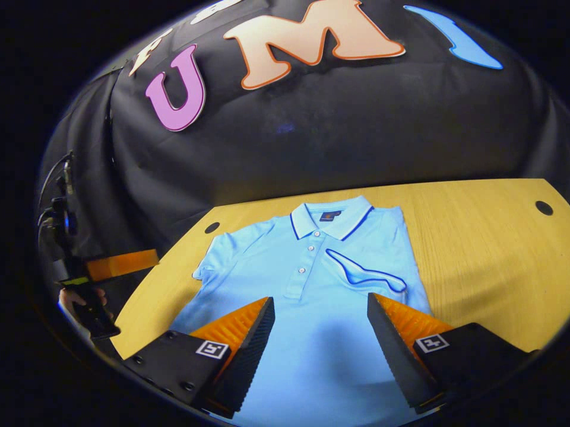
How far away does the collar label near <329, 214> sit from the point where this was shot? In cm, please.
~37.8 cm
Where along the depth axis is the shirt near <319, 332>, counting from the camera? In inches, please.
~7.0 in
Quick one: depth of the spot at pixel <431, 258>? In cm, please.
~19.2 cm
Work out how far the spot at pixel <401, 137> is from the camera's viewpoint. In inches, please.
~11.8 in
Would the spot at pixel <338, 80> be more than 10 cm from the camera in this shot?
yes
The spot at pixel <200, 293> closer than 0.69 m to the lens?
yes
